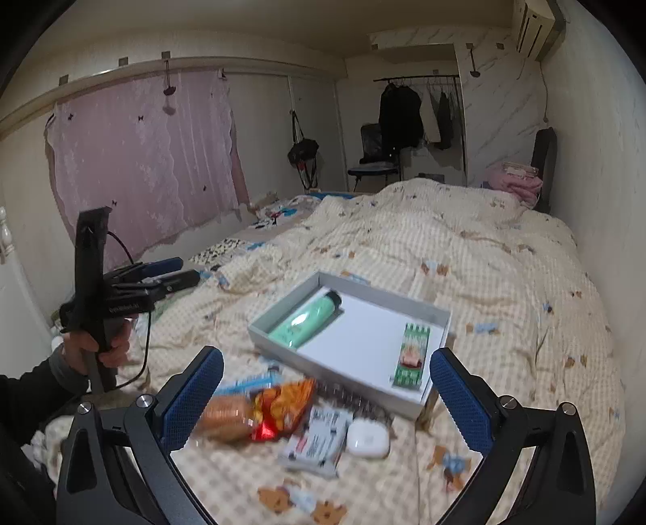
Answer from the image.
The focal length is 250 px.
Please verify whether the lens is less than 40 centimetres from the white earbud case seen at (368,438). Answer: Yes
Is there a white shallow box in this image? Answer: Yes
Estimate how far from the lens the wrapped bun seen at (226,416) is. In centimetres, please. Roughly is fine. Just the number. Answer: 21
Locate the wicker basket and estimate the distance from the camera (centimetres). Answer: Not in the image
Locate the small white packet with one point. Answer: (319,440)
